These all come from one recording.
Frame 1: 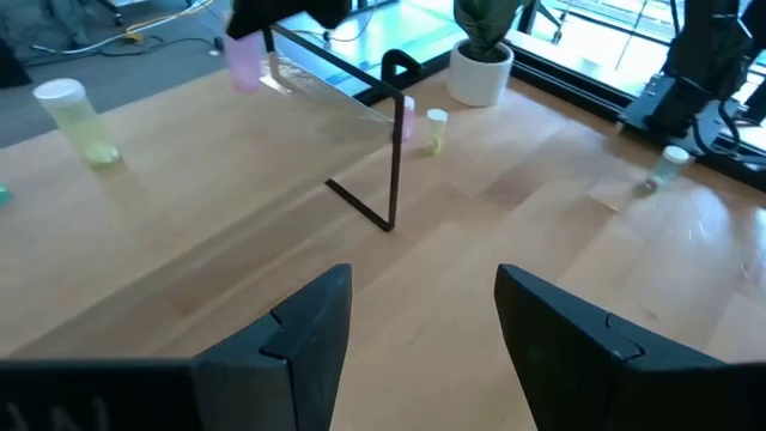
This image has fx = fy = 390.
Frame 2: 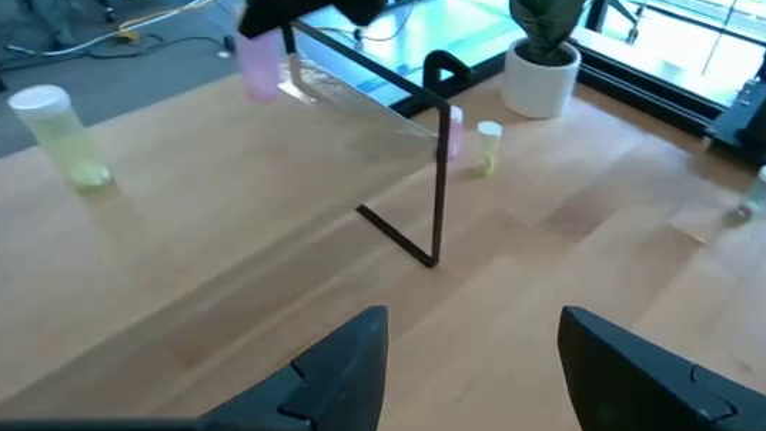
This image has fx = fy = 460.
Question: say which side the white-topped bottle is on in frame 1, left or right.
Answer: Left

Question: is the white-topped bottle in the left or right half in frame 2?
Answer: Left

